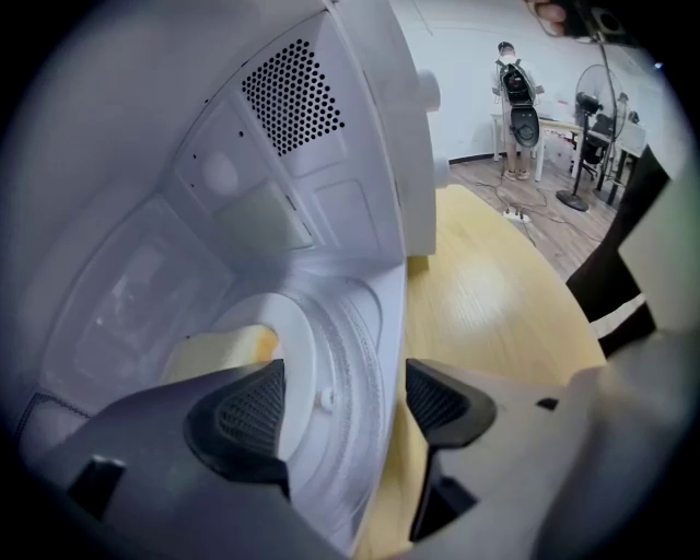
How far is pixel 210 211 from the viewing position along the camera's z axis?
135mm

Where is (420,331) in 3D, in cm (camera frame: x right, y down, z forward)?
(6.7, 5.1, 14.8)

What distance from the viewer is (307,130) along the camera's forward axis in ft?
0.244

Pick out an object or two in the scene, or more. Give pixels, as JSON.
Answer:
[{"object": "fan", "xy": [588, 103]}, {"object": "white plate", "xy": [290, 329]}, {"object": "standing person", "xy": [505, 48]}, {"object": "glass turntable", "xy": [356, 351]}]

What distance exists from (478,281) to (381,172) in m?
0.157

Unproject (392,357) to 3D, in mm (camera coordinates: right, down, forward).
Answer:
(26, 49, 96)

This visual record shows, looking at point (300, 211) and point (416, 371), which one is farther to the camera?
point (300, 211)

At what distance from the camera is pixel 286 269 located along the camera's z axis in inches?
7.21

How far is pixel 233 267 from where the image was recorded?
21.3cm

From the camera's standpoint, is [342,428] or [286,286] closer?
[342,428]

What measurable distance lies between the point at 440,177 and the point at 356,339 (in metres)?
0.161

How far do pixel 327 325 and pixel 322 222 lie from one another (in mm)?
80

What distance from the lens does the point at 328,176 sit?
9.6cm

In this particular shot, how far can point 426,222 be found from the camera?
0.150m

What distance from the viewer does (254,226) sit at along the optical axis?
0.143 metres

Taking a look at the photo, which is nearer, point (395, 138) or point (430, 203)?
point (395, 138)

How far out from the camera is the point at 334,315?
125 millimetres

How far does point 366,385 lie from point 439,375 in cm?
4.5
